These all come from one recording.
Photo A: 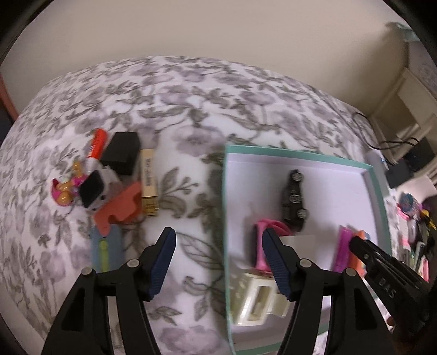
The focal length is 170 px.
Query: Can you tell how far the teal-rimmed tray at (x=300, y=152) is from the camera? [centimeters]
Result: 20.2 centimeters
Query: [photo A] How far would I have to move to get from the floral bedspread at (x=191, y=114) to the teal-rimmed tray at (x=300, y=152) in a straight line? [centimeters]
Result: 17.0 centimeters
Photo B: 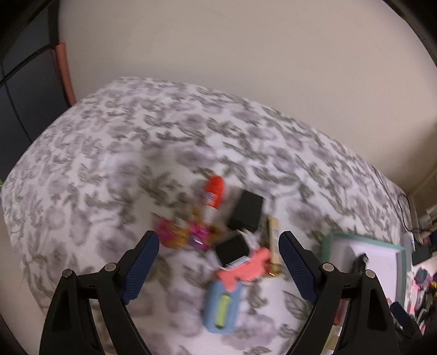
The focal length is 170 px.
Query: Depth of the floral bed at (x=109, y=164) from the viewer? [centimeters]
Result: 26.6 centimeters
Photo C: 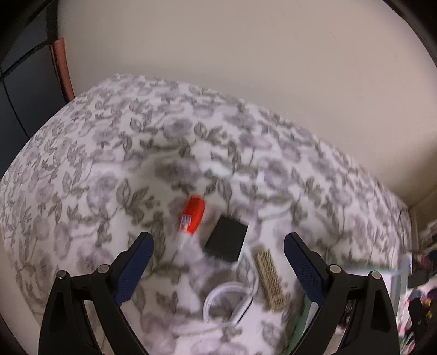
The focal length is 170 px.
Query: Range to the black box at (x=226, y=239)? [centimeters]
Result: 18.8 centimeters
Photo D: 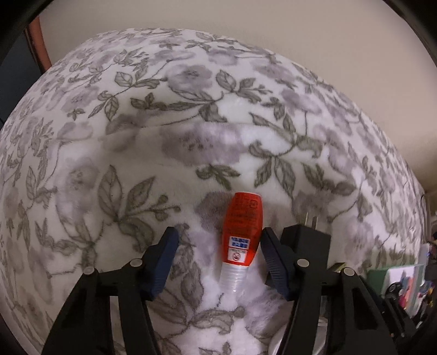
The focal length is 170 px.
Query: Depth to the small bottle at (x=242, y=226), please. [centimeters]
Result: 11.2 centimeters
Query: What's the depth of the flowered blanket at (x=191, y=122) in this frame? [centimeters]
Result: 14.8 centimeters
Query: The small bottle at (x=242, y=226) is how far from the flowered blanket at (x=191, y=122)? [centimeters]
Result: 10.3 centimeters
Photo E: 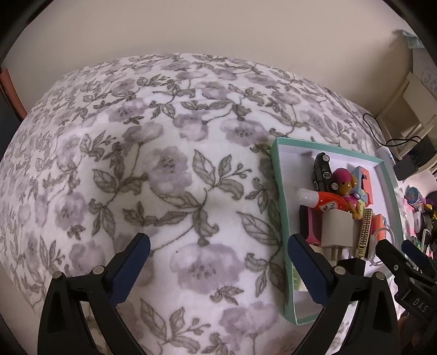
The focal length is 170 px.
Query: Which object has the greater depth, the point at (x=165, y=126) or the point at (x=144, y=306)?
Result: The point at (x=165, y=126)
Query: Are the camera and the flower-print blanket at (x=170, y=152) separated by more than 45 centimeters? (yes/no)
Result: No
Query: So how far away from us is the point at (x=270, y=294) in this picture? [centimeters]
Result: 15.6 centimeters
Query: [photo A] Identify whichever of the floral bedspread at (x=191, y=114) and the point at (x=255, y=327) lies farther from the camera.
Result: The floral bedspread at (x=191, y=114)
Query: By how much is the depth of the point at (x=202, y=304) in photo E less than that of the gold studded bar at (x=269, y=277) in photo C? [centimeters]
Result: 3.4 centimeters
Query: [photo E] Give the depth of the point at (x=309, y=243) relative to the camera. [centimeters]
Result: 16.7 centimeters
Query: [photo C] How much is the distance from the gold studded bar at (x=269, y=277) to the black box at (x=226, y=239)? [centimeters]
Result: 7.6 centimeters
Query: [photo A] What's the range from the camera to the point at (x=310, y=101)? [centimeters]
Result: 31.2 centimeters
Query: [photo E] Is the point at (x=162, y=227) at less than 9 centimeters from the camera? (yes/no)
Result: No
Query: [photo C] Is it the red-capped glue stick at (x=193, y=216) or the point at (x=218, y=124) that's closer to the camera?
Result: The red-capped glue stick at (x=193, y=216)
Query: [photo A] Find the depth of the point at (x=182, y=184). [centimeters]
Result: 19.6 centimeters
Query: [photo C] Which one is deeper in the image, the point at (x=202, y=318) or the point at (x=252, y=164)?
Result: The point at (x=252, y=164)
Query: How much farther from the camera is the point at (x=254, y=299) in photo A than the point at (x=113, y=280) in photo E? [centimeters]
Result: 6.9 centimeters
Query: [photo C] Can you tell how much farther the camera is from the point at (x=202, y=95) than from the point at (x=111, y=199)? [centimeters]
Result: 17.6 centimeters
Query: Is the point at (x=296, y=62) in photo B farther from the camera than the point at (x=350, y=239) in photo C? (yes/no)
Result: Yes
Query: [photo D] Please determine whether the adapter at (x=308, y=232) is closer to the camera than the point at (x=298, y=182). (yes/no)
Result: Yes
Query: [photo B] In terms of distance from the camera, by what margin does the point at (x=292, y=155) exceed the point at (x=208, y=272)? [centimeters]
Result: 12.9 centimeters
